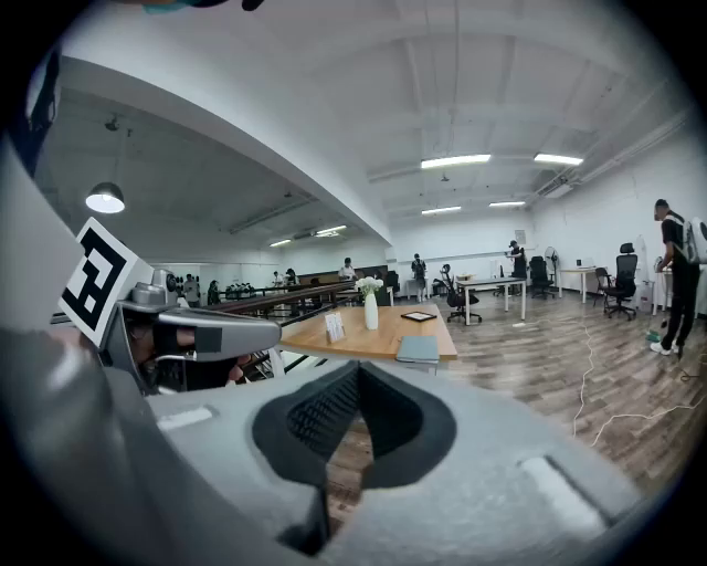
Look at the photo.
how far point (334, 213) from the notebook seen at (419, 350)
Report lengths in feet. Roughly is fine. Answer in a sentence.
Taking depth into account, point (334, 213) and the notebook seen at (419, 350) are 18 feet apart.
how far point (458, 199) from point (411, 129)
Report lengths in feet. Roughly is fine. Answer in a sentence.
Taking depth into account, point (458, 199) and point (411, 129) are 11 feet apart.
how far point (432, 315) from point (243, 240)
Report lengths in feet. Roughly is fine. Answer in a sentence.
Taking depth into account, point (432, 315) and point (243, 240) are 22 feet apart.
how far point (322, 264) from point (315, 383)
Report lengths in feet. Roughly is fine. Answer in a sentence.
Taking depth into account, point (322, 264) and point (315, 383) are 21 feet apart.
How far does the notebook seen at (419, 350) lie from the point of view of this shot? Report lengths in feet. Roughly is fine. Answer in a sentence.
The distance from the camera to the notebook seen at (419, 350) is 2 feet.
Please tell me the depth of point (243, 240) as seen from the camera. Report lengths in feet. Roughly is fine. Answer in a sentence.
From the viewpoint of this photo, point (243, 240) is 18 feet away.
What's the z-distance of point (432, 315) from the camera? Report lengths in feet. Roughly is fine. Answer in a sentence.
From the viewpoint of this photo, point (432, 315) is 3 feet away.
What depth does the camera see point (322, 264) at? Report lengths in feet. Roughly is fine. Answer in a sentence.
The camera sees point (322, 264) at a depth of 21 feet.
